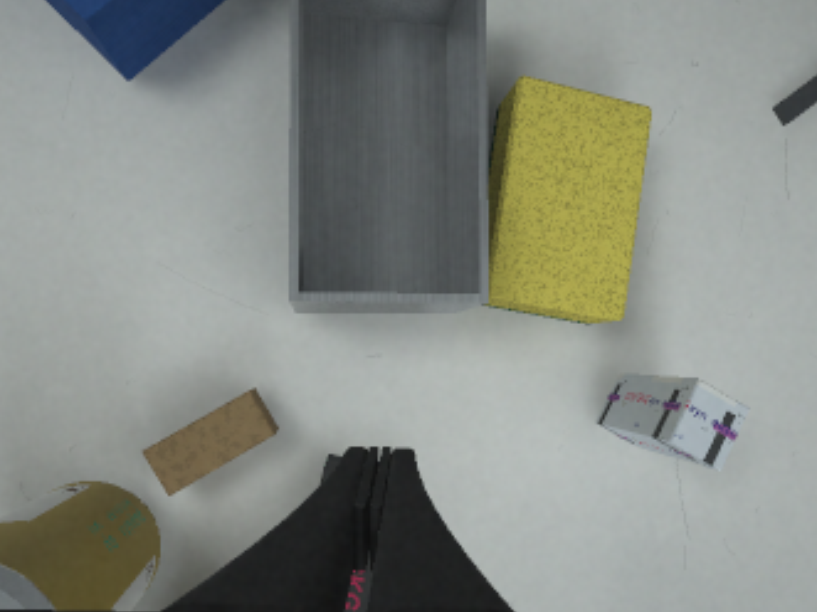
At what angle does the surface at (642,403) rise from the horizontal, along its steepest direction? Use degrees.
Around 90 deg
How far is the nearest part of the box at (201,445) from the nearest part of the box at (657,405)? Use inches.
Around 6.7 inches
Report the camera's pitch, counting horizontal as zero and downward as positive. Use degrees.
Around 81 deg
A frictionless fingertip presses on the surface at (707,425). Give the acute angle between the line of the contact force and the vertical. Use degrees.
Around 0 deg
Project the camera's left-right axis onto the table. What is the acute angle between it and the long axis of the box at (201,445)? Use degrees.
Around 30 deg
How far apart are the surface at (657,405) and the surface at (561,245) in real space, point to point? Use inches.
Around 3.5 inches
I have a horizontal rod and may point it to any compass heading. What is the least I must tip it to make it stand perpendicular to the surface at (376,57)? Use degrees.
Around 90 deg
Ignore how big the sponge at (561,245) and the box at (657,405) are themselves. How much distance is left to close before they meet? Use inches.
Around 1.3 inches
